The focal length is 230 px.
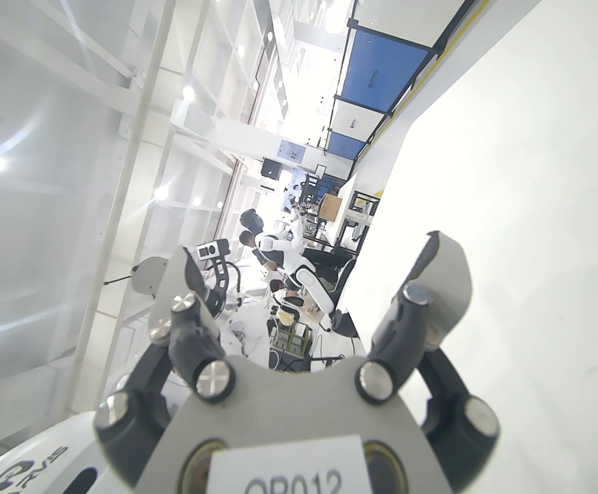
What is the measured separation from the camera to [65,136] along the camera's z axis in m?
2.720

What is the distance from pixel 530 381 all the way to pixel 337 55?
21.696 ft

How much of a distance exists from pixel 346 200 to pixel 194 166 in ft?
14.862

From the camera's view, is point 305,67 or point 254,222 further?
point 305,67

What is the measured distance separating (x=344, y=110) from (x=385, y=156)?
4.359 ft

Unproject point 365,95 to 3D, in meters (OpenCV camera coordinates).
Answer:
(0.953, -2.122, 3.210)

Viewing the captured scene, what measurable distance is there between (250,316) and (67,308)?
4907 mm

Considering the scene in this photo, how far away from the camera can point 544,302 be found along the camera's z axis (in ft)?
0.544

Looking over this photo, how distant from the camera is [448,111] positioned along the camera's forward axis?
0.422 metres

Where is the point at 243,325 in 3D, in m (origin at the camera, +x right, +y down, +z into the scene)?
(-0.121, 0.184, 0.428)

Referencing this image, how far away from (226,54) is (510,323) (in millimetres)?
6346

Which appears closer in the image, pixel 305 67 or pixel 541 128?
pixel 541 128

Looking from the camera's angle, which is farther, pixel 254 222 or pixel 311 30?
pixel 311 30

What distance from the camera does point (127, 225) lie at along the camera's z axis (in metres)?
3.715

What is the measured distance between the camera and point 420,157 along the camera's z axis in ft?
1.578

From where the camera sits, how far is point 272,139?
190.32 inches

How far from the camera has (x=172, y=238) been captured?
197.43 inches

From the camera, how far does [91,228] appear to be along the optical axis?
3381mm

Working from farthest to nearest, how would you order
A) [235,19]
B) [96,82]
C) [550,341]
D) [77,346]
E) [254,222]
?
[235,19]
[77,346]
[96,82]
[254,222]
[550,341]

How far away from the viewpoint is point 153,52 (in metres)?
3.505

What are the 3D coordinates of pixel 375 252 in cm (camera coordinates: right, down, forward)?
(19.7, 4.6, 56.9)

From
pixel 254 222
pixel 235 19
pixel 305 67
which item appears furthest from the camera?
pixel 305 67

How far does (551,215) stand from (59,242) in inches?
185.77
